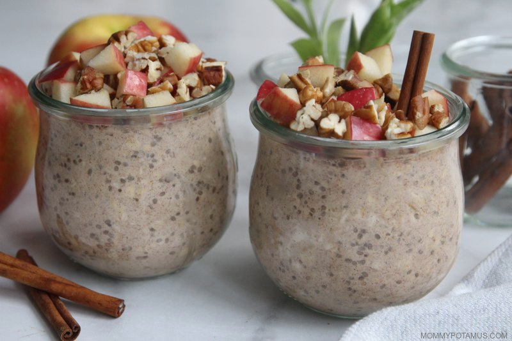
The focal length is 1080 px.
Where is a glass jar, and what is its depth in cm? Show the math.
Location: (356, 214)
Edge pixels: (251, 227), (462, 200)
Apparent span = sqrt((462 - 251)^2 + (227 - 200)^2) = 213 px
Real span ≈ 8.1 cm
Distance = focal length * real span / apparent span = 1080 * 8.1 / 213 = 41.1 cm
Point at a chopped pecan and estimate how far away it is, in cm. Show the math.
Location: (420, 111)
Edge pixels: (418, 94), (420, 129)
Apparent span = sqrt((420 - 418)^2 + (129 - 94)^2) = 35 px
Real span ≈ 1.3 cm
Distance = focal length * real span / apparent span = 1080 * 1.3 / 35 = 40.1 cm
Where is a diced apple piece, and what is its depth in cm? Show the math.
Location: (93, 99)
Edge pixels: (70, 99), (109, 99)
Apparent span = 109 - 70 = 39 px
Real span ≈ 1.6 cm
Distance = focal length * real span / apparent span = 1080 * 1.6 / 39 = 44.3 cm
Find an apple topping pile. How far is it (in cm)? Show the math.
Location: (350, 100)
Edge pixels: (258, 92), (448, 112)
Apparent span = sqrt((448 - 258)^2 + (112 - 92)^2) = 191 px
Real span ≈ 7.3 cm
Distance = focal length * real span / apparent span = 1080 * 7.3 / 191 = 41.3 cm
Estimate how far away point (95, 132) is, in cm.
42.5
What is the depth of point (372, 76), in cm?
43.6
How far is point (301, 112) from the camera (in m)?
0.40
